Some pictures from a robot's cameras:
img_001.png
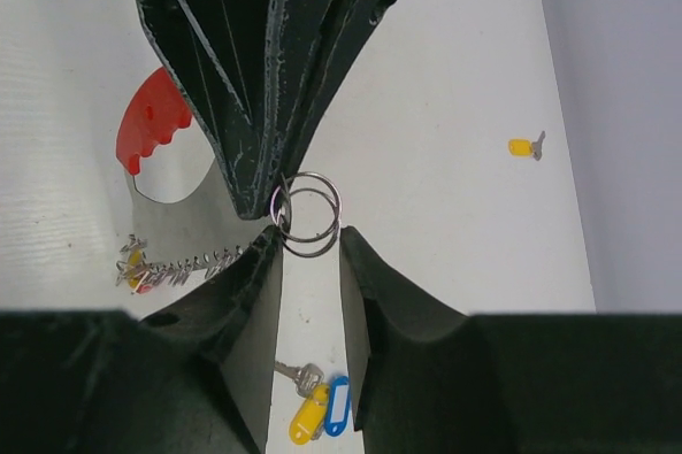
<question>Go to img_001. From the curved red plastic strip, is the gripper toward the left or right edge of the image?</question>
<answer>right</answer>
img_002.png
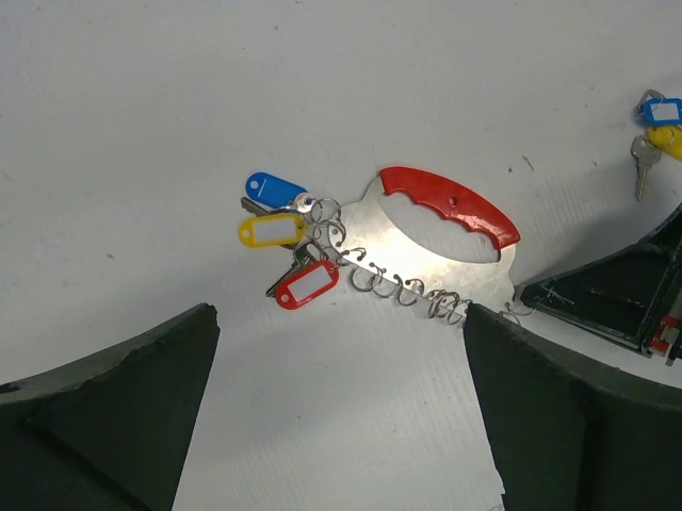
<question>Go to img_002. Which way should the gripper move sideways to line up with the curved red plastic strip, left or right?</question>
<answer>right</answer>
